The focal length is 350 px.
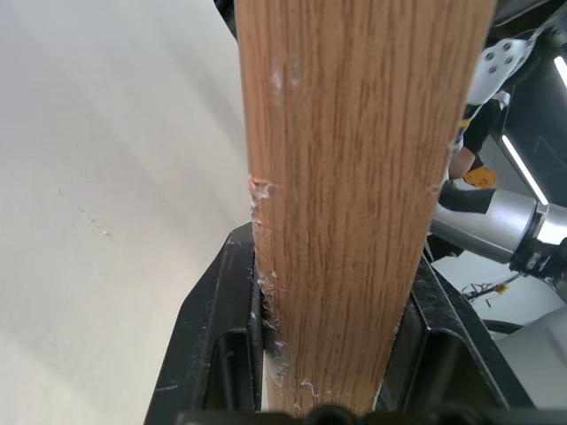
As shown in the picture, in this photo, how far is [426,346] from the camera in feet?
0.199

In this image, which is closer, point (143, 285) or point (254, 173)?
point (254, 173)

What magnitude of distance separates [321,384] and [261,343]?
0.021 metres

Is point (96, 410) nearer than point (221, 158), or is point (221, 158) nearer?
point (96, 410)

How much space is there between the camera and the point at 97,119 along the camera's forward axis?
0.673ft

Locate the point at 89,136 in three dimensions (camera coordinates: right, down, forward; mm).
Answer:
(-109, -43, 195)

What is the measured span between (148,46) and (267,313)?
303 millimetres

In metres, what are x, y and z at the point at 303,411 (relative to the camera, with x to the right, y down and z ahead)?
(0.005, 0.048, 0.085)

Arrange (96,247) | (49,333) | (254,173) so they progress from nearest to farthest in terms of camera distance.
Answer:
(254,173) < (49,333) < (96,247)

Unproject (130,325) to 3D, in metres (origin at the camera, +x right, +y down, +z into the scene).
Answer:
(-0.073, 0.053, 0.165)

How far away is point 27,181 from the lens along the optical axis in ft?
0.497

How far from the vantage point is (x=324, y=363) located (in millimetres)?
73

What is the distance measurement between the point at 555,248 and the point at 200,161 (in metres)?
0.305

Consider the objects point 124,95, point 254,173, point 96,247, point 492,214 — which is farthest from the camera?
point 492,214

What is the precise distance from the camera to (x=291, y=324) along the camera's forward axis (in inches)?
2.63

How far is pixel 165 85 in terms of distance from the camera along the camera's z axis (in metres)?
0.294

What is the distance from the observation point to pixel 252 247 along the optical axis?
78mm

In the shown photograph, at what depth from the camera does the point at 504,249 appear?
1.012 feet

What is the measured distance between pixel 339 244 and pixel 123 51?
0.886ft

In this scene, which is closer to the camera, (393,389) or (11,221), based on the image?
(393,389)

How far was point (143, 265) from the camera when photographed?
7.41 inches

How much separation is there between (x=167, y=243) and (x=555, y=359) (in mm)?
234

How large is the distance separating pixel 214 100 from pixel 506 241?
1.034 feet
